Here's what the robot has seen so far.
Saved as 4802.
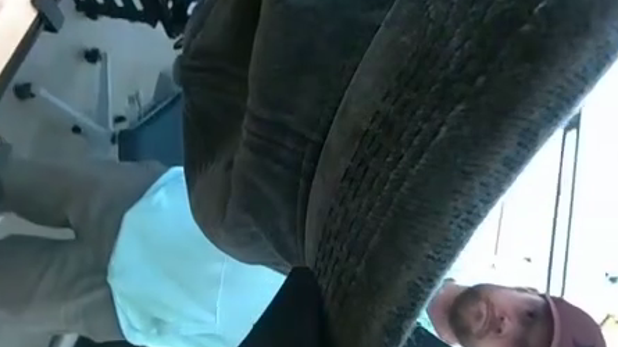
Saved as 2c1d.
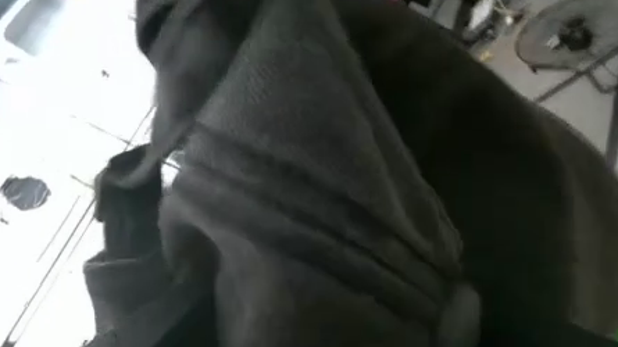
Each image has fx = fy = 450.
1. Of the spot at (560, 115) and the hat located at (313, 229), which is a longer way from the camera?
The more distant is the spot at (560, 115).
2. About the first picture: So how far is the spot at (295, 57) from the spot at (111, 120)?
Close to 81.0 inches.
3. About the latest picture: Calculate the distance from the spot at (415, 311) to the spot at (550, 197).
About 2.4 inches.
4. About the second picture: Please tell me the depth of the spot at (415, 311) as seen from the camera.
Looks like 3.1 inches.
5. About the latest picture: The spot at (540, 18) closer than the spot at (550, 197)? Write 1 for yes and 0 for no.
0
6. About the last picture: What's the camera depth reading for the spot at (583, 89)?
Somewhere near 105.0 inches.
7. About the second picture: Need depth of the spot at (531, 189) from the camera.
Around 4.7 inches.
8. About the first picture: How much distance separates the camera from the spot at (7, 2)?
Approximately 21.4 inches.
